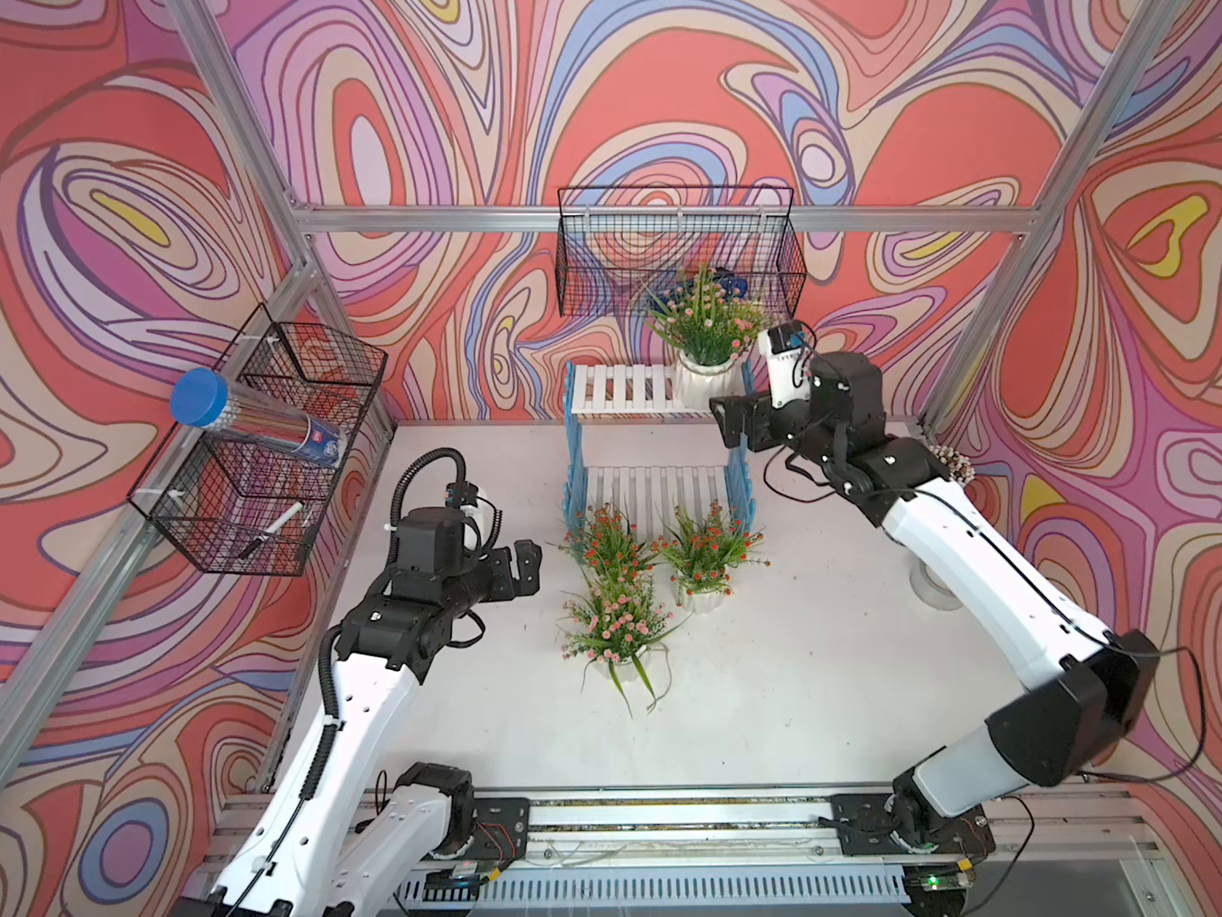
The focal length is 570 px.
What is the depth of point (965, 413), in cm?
114.6
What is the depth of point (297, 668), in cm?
93.8
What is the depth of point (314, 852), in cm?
39.6
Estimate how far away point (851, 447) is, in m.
0.566
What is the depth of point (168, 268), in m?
0.681
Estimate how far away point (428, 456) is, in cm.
55.6
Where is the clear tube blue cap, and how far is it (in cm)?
(202, 398), 63.8 cm
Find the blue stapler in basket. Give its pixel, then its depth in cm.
(731, 284), 87.2 cm
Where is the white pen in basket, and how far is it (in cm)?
(297, 508), 76.3 cm
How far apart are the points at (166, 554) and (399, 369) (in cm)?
57.2
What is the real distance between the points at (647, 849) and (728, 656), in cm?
29.0
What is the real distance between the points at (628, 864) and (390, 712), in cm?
44.2
